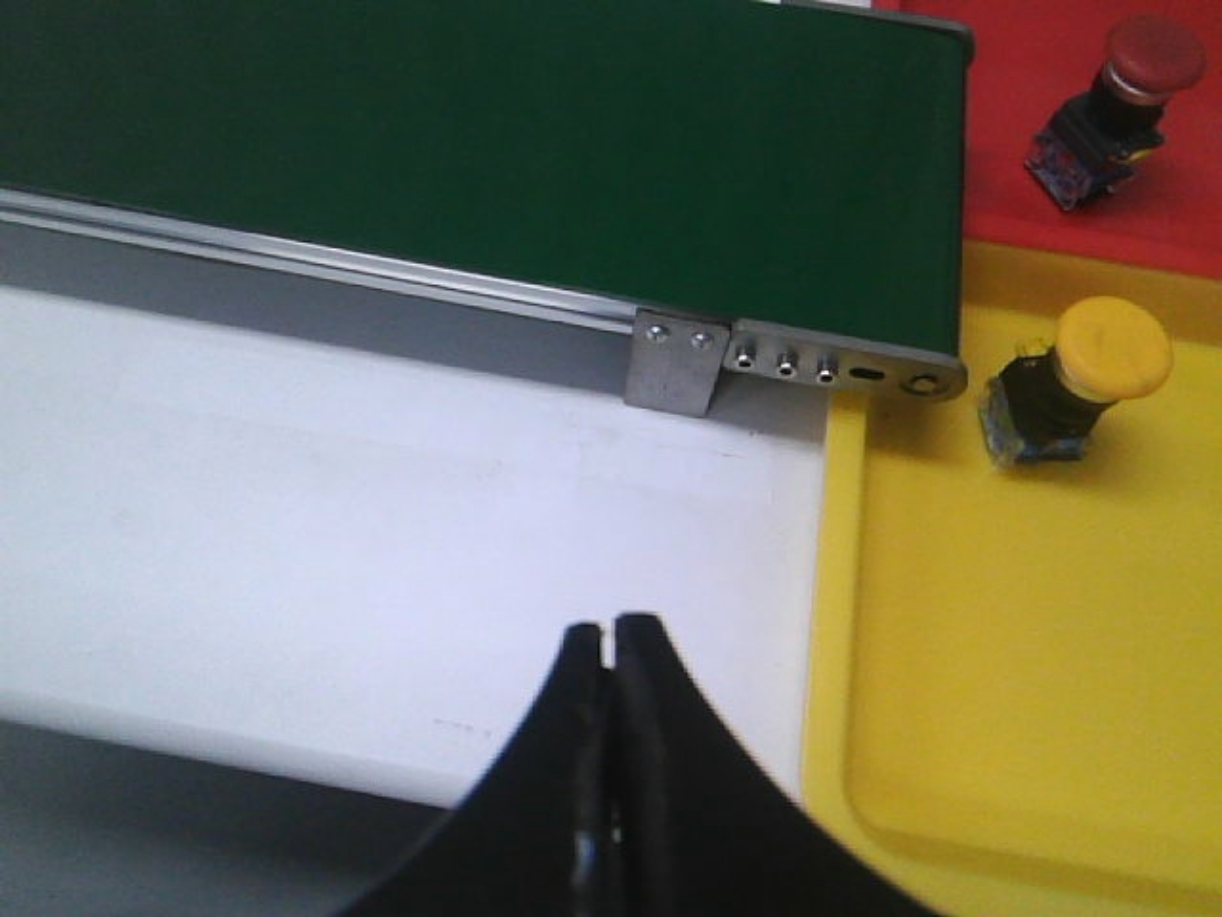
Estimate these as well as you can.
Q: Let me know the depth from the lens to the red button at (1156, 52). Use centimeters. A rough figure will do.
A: 36
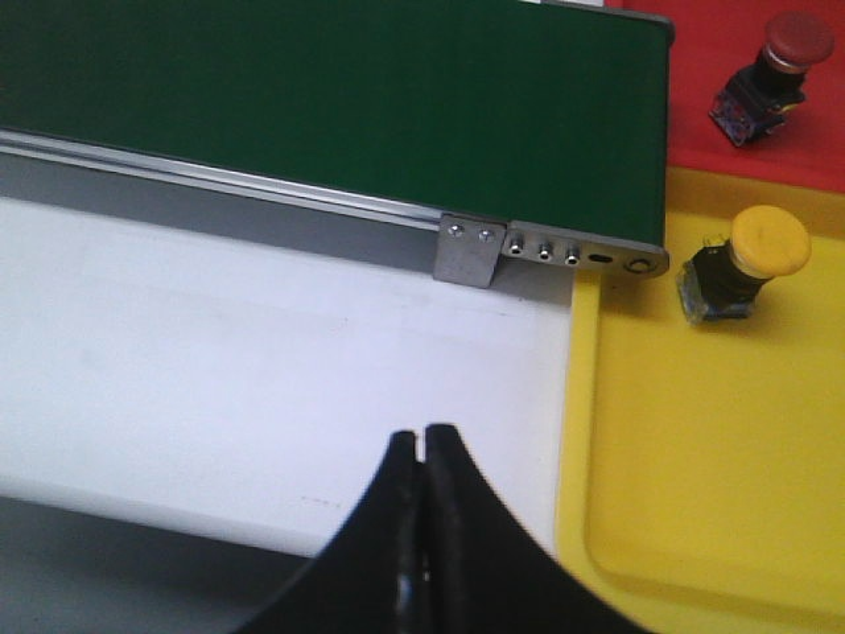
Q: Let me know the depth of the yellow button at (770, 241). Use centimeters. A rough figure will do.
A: 31
